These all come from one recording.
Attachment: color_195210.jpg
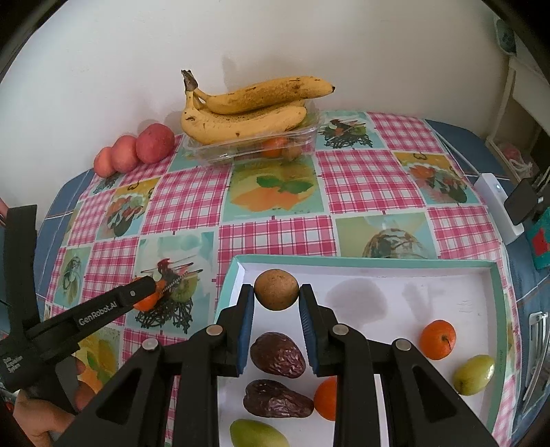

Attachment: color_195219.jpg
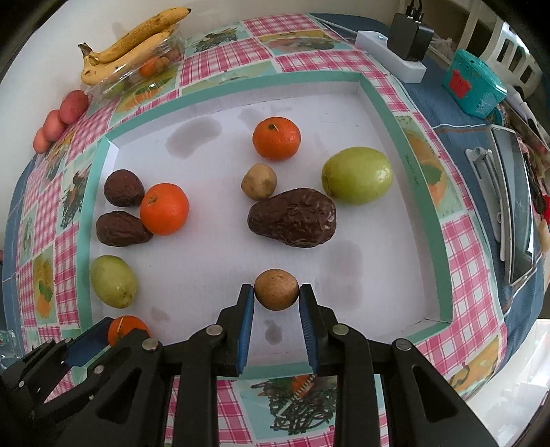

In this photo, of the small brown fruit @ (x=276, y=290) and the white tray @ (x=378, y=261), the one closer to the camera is the small brown fruit.
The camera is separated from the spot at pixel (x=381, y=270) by 0.14 m.
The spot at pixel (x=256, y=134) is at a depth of 0.14 m.
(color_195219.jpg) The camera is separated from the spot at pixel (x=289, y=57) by 0.19 m.
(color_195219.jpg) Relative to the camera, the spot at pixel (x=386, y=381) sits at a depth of 0.06 m.
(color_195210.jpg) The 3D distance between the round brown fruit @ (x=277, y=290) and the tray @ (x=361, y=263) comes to 0.09 m.
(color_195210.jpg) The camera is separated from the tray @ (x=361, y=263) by 0.17 m.
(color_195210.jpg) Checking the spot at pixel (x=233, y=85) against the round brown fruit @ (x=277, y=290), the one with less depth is the round brown fruit @ (x=277, y=290).
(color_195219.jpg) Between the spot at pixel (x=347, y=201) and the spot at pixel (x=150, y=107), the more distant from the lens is the spot at pixel (x=150, y=107).
